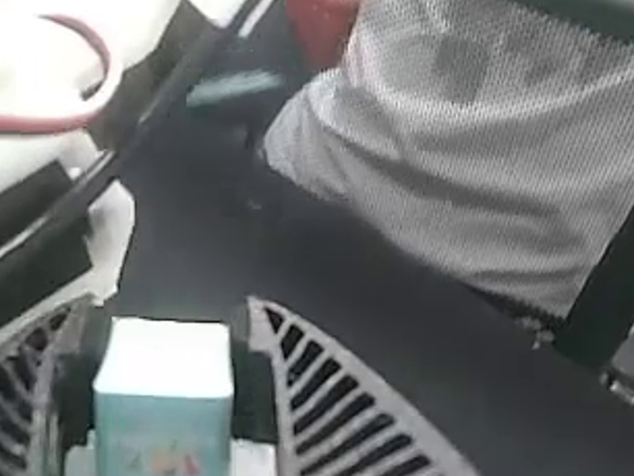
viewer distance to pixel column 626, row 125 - 67.5 centimeters
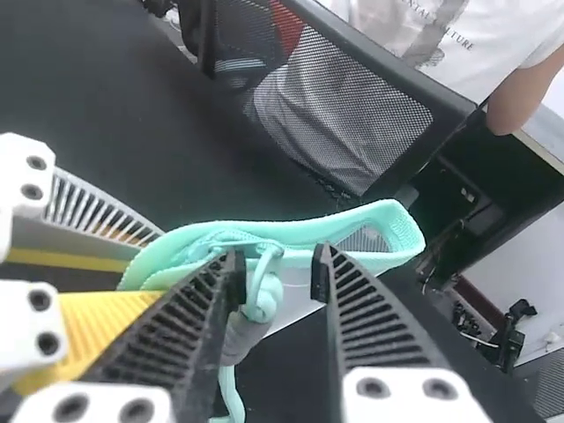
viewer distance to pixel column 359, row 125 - 69.5 centimeters
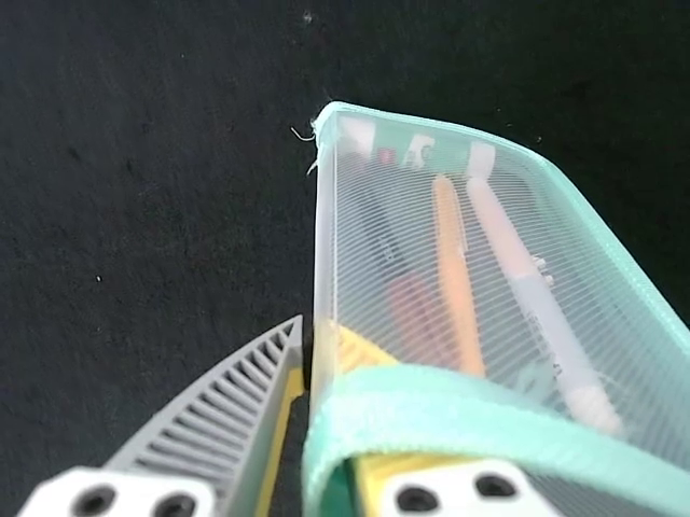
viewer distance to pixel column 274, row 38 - 27.1 centimeters
